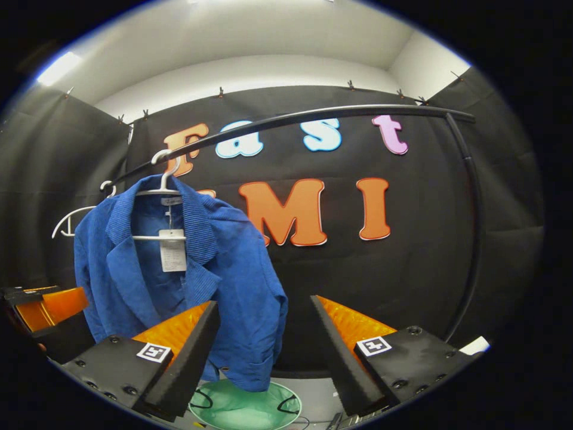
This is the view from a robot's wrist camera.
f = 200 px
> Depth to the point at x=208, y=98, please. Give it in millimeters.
957 mm
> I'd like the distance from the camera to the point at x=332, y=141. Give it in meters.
0.86 m
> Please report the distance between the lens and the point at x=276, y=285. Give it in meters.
0.41 m
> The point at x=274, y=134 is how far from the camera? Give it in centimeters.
89 cm
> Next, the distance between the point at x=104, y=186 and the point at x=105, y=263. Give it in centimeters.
33 cm
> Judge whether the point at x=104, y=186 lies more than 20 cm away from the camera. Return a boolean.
true
